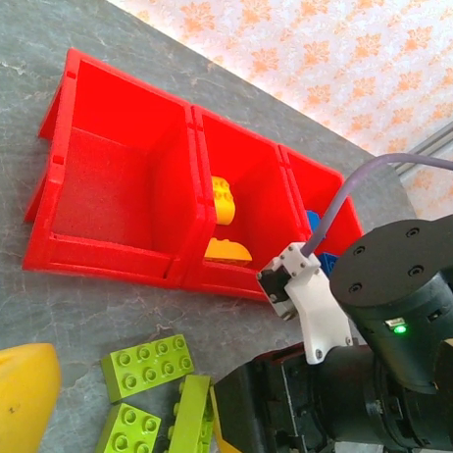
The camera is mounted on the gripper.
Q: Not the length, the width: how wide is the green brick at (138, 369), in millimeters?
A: About 31 millimeters across.
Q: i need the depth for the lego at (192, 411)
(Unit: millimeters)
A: 282 millimeters, roughly.
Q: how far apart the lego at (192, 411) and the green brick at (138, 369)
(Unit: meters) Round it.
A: Somewhere around 0.05 meters.
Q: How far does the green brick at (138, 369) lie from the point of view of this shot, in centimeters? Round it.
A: Estimated at 28 centimeters.
